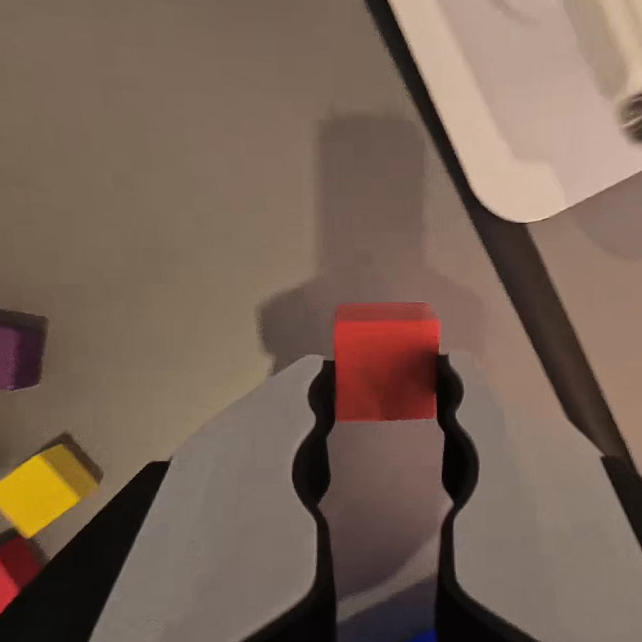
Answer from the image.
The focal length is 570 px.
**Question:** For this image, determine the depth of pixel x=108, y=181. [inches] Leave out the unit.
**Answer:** 10.6

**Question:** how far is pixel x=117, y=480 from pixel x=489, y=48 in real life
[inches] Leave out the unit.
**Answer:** 10.3

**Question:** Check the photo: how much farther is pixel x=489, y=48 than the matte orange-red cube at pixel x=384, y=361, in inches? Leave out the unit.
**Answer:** 5.5

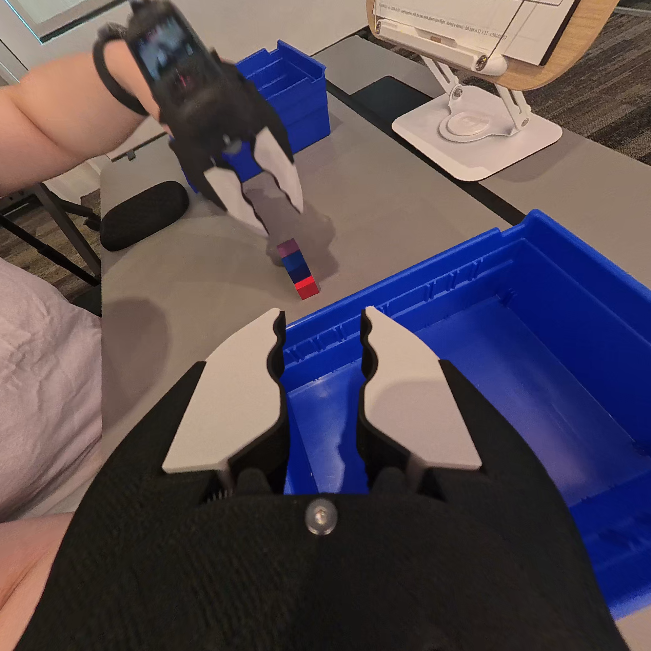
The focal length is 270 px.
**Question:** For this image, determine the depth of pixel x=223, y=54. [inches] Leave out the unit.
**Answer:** 87.4

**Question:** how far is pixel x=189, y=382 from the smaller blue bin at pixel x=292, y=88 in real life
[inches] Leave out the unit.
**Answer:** 21.1

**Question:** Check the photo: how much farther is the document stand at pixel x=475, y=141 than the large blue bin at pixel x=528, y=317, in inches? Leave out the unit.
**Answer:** 5.9

